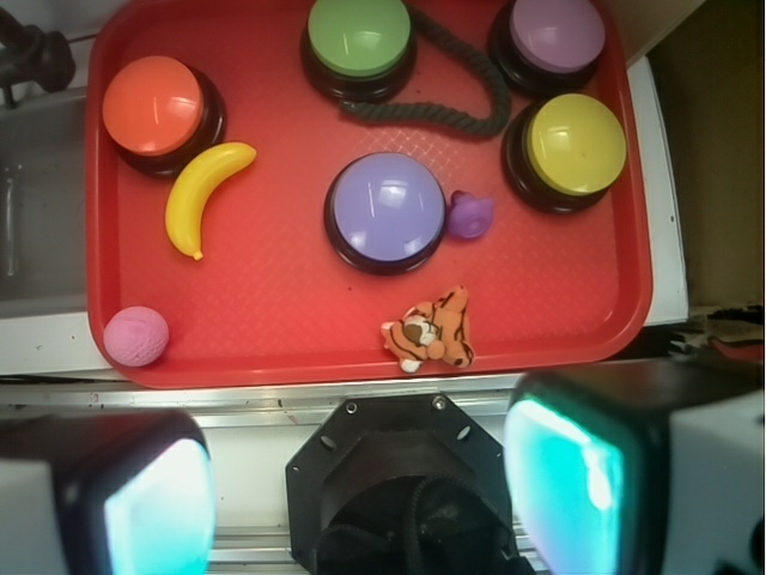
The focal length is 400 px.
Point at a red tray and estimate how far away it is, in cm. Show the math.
Position in the image: (253, 342)
Edge pixels: (86, 194), (643, 194)
Apparent size = 643 − 86 = 557 px
Real size ≈ 42.3 cm
Depth = focal length × real size / apparent size = 400 × 42.3 / 557 = 30.4 cm
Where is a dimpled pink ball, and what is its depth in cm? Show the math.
Position in the image: (135, 337)
Edge pixels: (103, 337), (169, 337)
Apparent size = 169 − 103 = 66 px
Real size ≈ 4.3 cm
Depth = focal length × real size / apparent size = 400 × 4.3 / 66 = 26.1 cm
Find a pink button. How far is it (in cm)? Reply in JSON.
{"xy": [557, 34], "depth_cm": 27.4}
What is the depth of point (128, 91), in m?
0.264
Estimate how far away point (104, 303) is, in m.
0.281
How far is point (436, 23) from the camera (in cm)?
29.8
